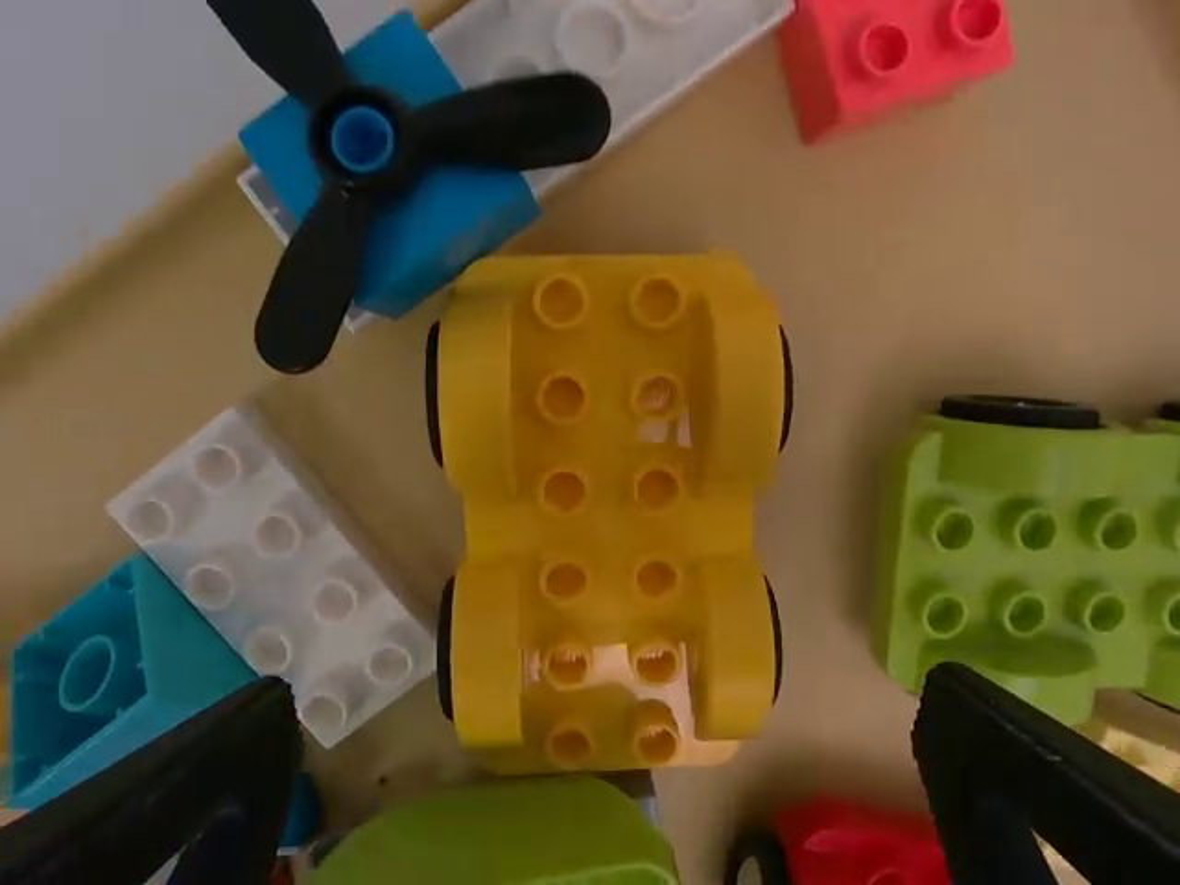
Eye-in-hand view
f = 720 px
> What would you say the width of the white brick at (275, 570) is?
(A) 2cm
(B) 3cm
(B) 3cm
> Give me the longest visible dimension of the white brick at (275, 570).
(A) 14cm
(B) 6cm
(B) 6cm
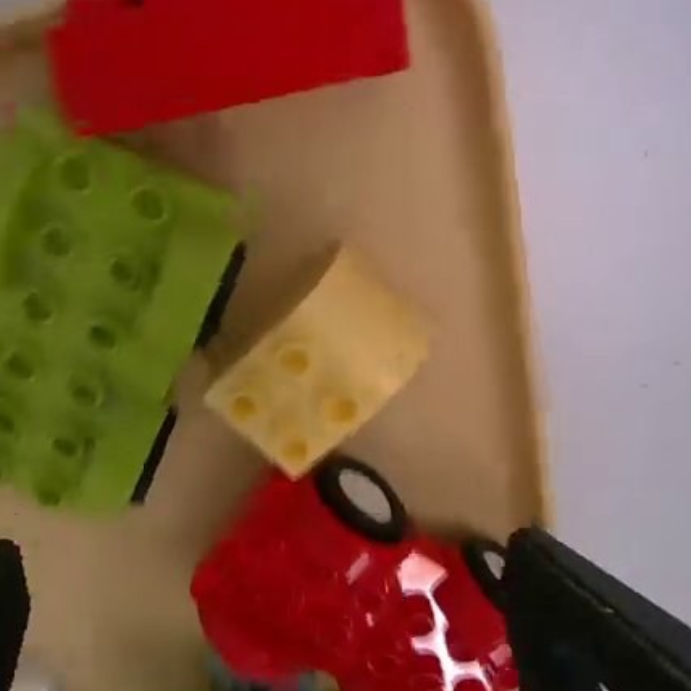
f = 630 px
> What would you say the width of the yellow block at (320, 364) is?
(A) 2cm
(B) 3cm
(B) 3cm
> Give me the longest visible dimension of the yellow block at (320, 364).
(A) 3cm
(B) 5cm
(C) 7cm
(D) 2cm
(B) 5cm
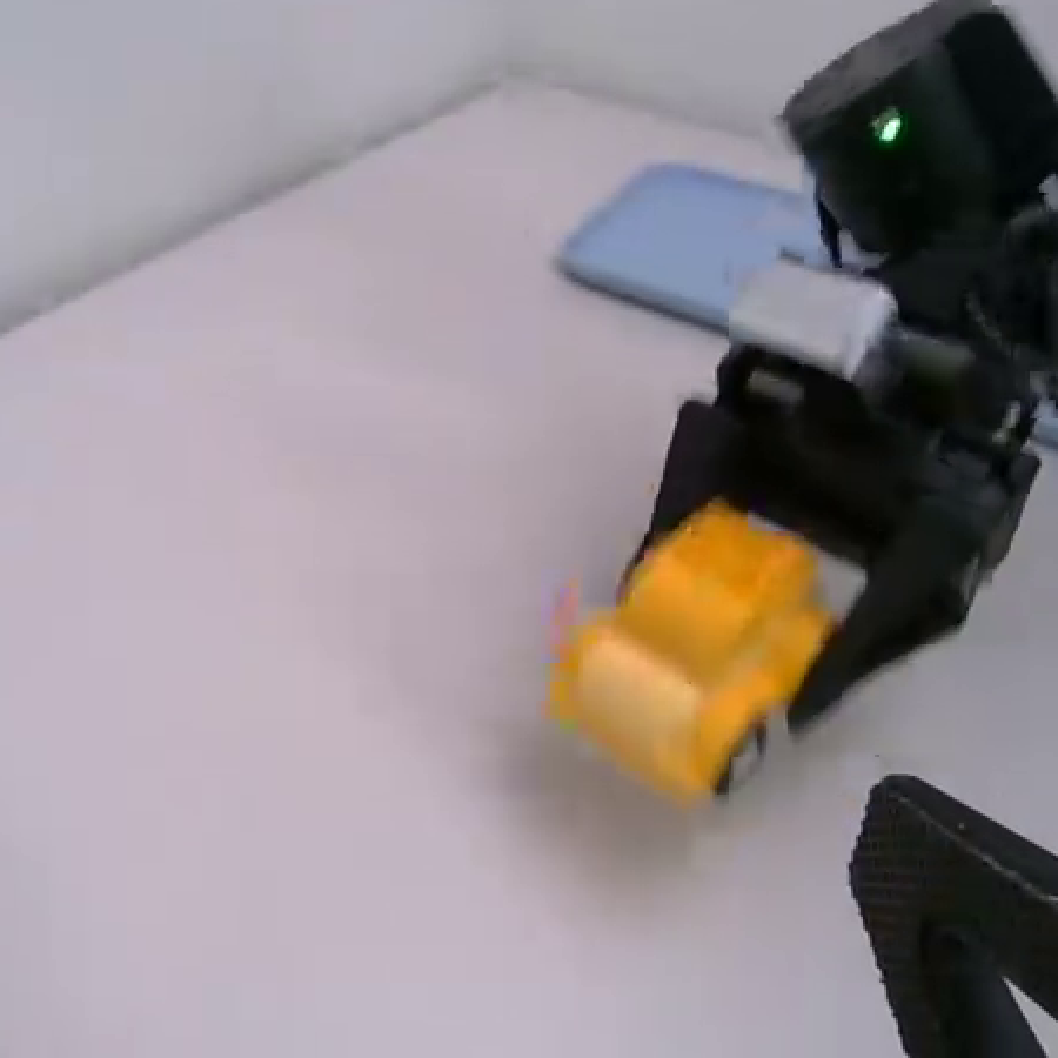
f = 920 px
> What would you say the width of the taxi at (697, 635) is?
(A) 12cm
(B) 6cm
(B) 6cm
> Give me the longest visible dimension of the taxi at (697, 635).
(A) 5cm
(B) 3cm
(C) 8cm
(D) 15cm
(C) 8cm
